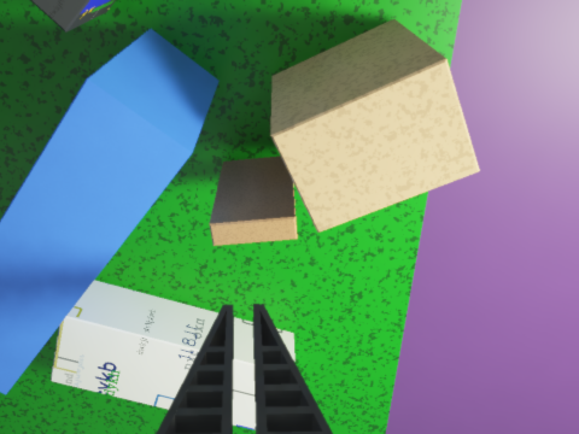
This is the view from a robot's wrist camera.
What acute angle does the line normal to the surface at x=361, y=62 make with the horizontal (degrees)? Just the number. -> 0
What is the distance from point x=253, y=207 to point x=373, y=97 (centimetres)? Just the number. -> 8.1
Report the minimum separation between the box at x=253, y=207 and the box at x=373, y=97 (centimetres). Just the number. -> 0.9
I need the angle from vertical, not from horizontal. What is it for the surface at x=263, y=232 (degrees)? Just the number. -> 90
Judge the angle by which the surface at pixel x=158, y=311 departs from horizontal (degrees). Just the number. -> 90
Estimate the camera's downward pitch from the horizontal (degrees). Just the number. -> 61
